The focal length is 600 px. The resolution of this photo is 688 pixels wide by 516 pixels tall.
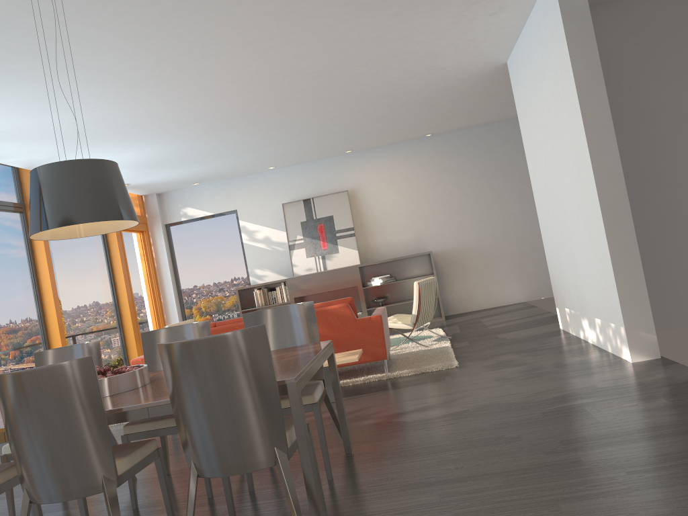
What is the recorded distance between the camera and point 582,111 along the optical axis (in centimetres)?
468

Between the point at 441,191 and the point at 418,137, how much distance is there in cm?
102

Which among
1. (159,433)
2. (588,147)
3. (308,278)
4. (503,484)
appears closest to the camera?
(503,484)

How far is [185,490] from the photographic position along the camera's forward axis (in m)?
3.58

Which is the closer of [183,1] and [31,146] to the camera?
[183,1]

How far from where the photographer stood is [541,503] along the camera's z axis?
2514 millimetres

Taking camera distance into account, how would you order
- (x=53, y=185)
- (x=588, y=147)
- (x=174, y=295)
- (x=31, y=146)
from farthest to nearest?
(x=174, y=295) > (x=31, y=146) > (x=588, y=147) > (x=53, y=185)

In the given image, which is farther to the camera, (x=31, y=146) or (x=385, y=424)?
(x=31, y=146)

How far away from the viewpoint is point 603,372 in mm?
4483

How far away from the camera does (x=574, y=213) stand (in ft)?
17.6

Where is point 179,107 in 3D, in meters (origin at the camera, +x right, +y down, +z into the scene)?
(-1.76, -1.54, 6.34)

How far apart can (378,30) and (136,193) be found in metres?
6.67

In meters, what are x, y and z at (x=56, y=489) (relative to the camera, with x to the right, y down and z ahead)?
(-1.21, 0.99, 2.50)

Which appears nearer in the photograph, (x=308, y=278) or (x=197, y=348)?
(x=197, y=348)

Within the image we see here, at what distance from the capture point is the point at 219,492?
11.2 feet

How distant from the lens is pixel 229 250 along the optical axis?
36.0 ft

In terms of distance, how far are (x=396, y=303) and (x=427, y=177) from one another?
2304 mm

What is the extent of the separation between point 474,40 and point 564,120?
144cm

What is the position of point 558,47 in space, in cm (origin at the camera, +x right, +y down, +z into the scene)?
(177, -170, 492)

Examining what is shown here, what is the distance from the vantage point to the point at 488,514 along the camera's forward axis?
2.50 m

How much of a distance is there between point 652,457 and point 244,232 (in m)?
8.81

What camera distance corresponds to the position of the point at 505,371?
5165 millimetres

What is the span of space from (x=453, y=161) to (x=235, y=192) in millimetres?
3963
